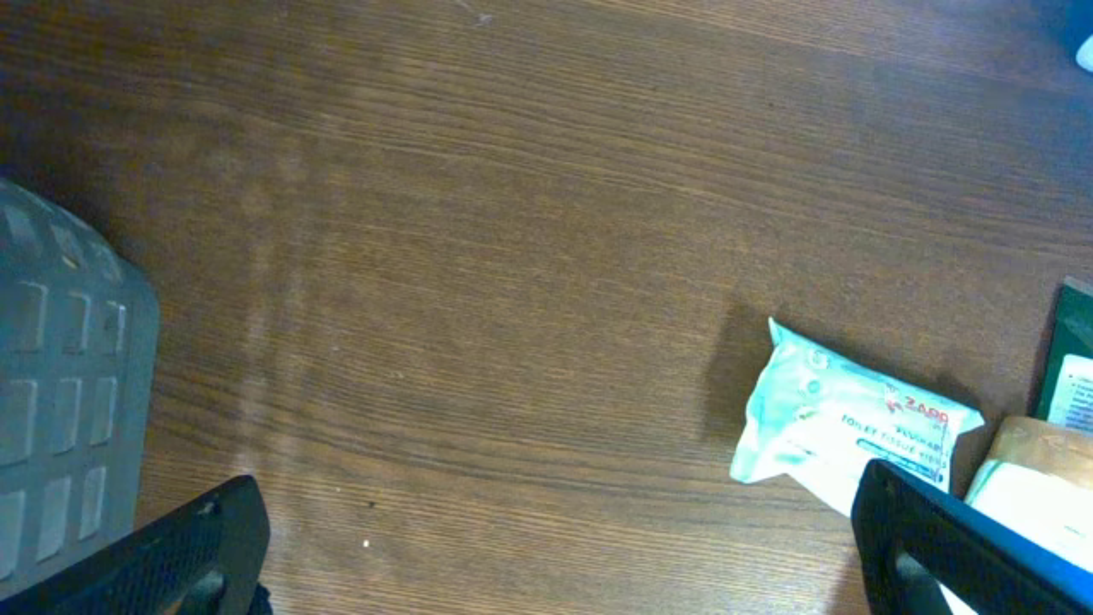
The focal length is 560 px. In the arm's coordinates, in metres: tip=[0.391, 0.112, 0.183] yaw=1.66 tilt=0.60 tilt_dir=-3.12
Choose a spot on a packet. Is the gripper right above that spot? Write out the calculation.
Packet: pixel (837, 415)
Where the gripper would land: (527, 428)
Error right in the image ~ 0.146 m
Error up in the image ~ 0.008 m
Image right, in the arm's axes = (cos(yaw), sin(yaw)) = (cos(1.66), sin(1.66)) = (-0.089, 0.996)
Image up, in the arm's axes = (-sin(yaw), cos(yaw)) = (-0.996, -0.089)
Move = error right * image right + error up * image up = 0.146 * (-0.089, 0.996) + 0.008 * (-0.996, -0.089) = (-0.021, 0.145) m
Goal = tip + move = (0.391, 0.112) + (-0.021, 0.145) = (0.370, 0.257) m
Length of the move = sqrt((-0.021)**2 + 0.145**2) = 0.147 m
Lined up (within 0.02 m)? 0.147 >= 0.02, so no
